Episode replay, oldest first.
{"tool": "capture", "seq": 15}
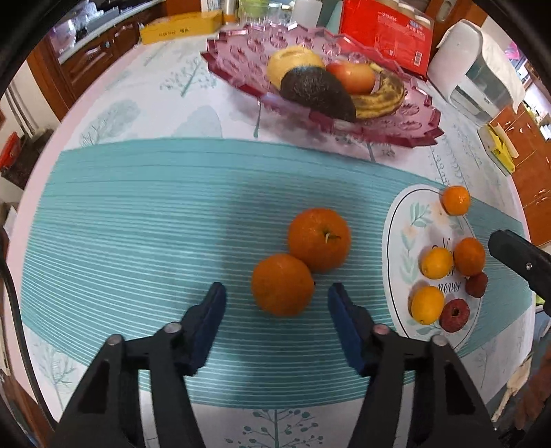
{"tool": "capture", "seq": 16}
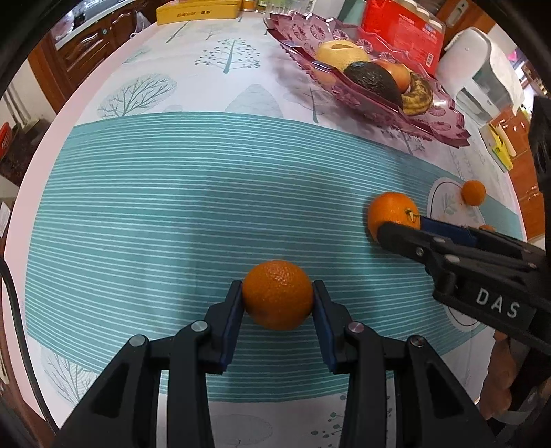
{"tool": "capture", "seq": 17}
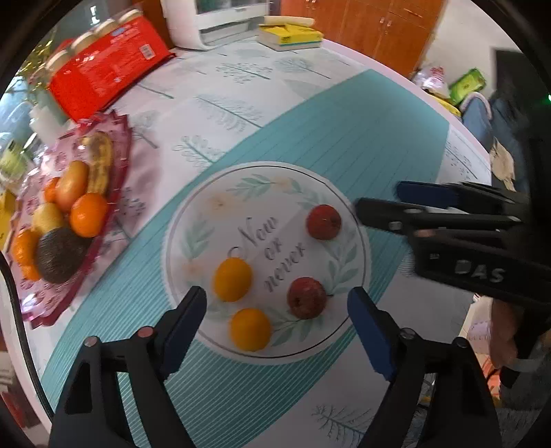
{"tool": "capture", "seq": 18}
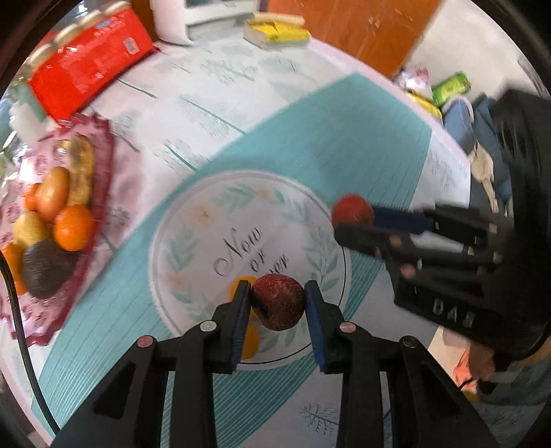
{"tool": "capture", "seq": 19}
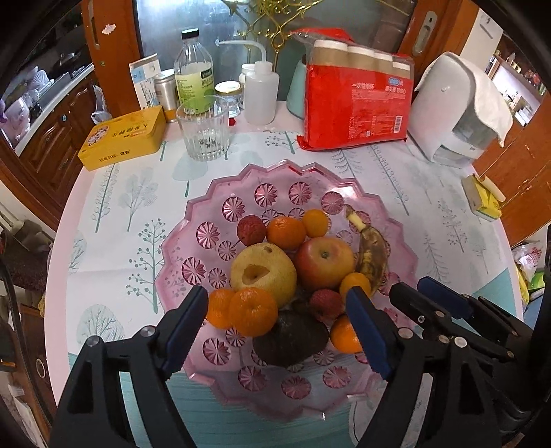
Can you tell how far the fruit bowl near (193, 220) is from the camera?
Around 21.2 cm
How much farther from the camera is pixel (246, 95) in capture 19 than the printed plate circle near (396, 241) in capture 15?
15.1 cm
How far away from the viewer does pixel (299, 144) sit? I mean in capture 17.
Around 24.2 cm
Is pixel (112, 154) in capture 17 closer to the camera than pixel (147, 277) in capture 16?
No
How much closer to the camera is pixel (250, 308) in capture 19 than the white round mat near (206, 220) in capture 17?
4.9 cm
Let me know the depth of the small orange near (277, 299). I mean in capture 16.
Around 9.8 cm
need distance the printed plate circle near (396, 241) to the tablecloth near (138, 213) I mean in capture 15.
Around 23.3 cm
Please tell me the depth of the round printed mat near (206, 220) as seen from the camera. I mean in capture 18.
Around 20.4 cm
